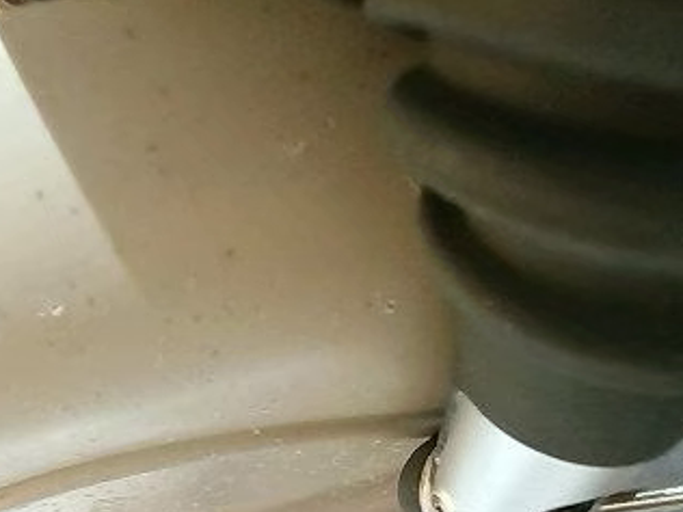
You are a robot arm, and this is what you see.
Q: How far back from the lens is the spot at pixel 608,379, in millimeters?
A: about 69 millimeters
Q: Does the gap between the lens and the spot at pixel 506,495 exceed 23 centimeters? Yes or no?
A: no
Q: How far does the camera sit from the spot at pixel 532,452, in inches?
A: about 3.3 inches
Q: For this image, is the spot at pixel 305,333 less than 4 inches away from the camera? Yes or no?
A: yes
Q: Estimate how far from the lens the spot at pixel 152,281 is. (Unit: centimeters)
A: about 7.9 centimeters
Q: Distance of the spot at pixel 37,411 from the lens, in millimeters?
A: about 83 millimeters
